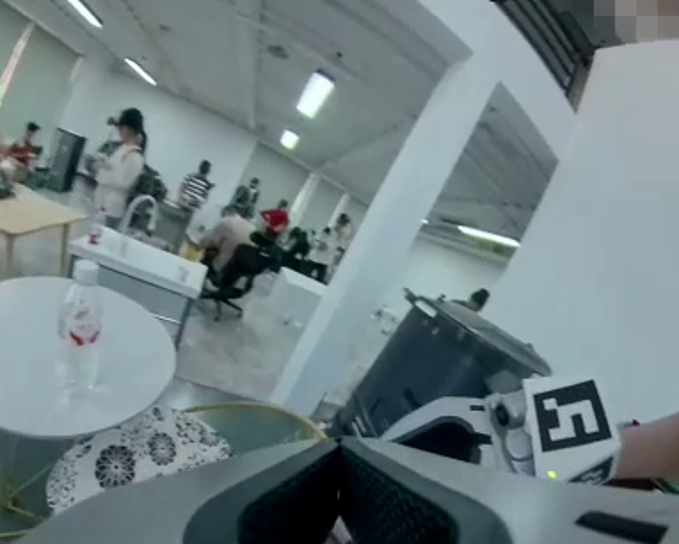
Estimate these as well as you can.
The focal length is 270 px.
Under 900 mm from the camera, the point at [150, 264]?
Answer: no
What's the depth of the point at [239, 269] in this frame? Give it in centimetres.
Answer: 269.9 cm
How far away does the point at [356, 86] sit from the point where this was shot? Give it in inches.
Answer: 98.3 in
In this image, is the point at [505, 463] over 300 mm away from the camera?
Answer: no
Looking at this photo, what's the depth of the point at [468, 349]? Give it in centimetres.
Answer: 82.6 cm
